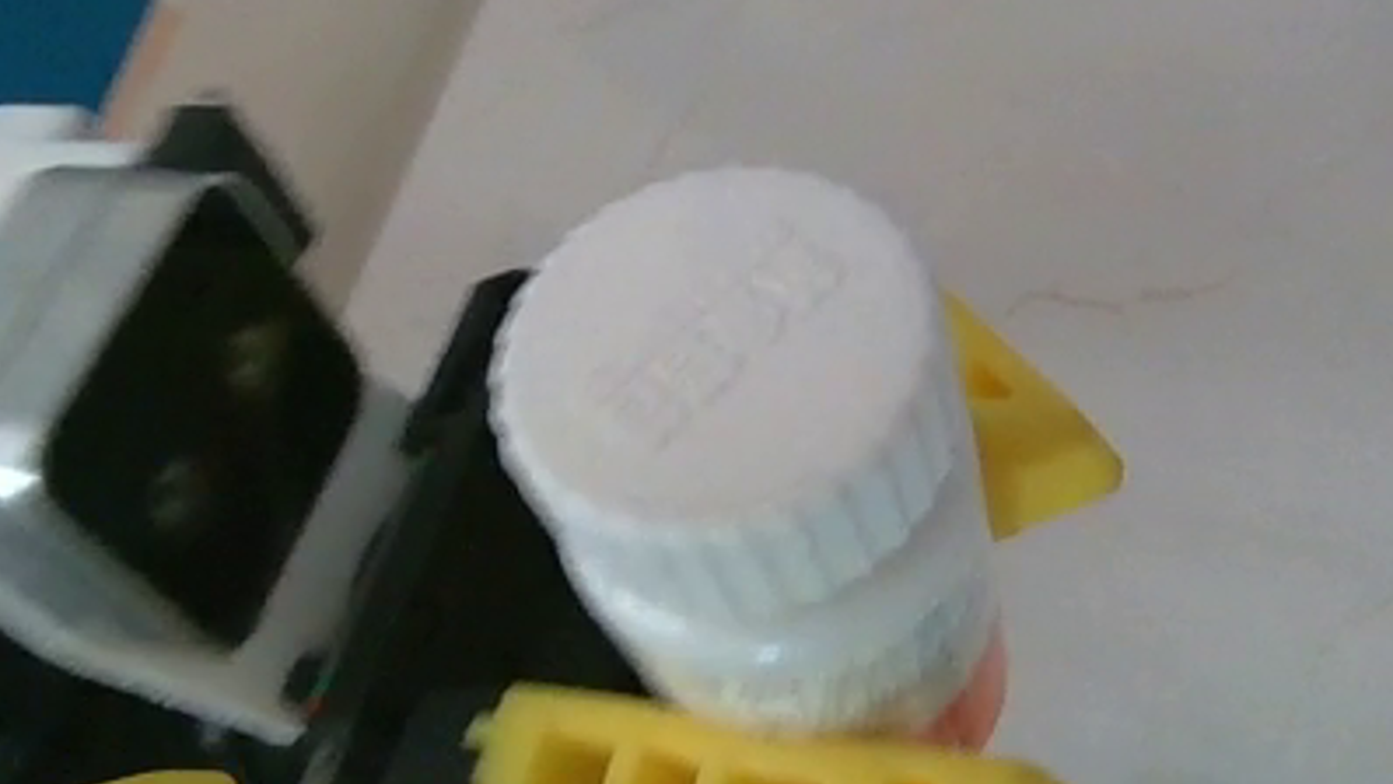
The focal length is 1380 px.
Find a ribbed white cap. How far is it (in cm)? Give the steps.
Pixel: (722, 390)
Opposite edges: (520, 484), (940, 309)
Size in the image = √((940 - 520)² + (484 - 309)²) = 455 px
Actual size ≈ 3.9 cm
Depth = focal length × actual size / size in the image = 1380 × 3.9 / 455 = 11.8 cm
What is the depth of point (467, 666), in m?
0.18
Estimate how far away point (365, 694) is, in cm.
17.0
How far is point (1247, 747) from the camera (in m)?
0.36
